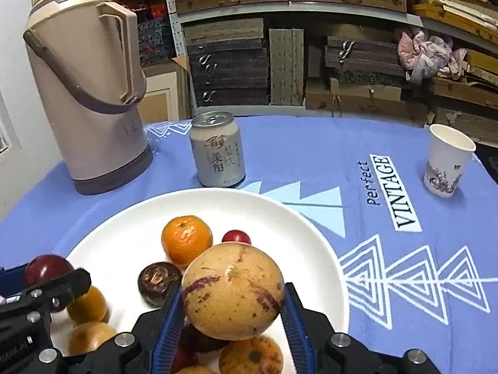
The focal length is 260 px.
Question: is the tan speckled round fruit located at 232,287 thinner than 2 cm across
Answer: No

Question: How far away from the viewer does the paper cup located at 451,150 sit?
Answer: 23.0 cm

Question: Camera-wise, the dark fruit located at 155,278 or the tan speckled round fruit located at 232,287, which is closer?
Answer: The tan speckled round fruit

